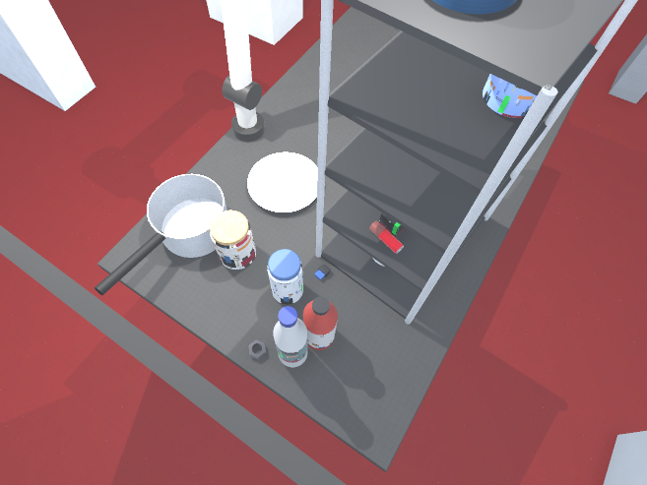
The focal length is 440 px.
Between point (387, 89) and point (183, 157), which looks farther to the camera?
point (183, 157)

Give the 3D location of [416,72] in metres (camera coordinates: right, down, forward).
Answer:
(0.129, -0.238, 0.610)

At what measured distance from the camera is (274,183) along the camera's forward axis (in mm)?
1083

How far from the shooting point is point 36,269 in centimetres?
40.2

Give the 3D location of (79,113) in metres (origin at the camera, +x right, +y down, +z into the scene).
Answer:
(-1.200, -0.633, 2.065)

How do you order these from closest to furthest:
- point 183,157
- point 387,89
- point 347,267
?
point 387,89 < point 347,267 < point 183,157

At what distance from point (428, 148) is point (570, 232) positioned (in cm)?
153.6

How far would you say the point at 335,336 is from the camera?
35.74 inches

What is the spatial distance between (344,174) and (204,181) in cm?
41.8

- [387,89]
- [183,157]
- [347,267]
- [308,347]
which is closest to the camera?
[387,89]

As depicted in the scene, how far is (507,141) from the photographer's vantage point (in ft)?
1.814

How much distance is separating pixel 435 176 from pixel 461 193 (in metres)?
0.049

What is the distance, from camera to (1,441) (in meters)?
1.380

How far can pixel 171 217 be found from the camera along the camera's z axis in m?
1.028

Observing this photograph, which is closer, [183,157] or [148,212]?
[148,212]

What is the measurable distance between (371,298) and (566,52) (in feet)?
2.074

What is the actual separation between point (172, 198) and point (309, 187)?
0.331 m

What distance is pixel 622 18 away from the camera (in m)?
0.593

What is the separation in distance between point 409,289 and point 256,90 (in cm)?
59.0

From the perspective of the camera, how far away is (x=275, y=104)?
121.8 centimetres

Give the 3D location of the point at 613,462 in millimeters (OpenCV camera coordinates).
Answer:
(885, 676, 1398)

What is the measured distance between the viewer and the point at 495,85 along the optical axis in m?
0.546
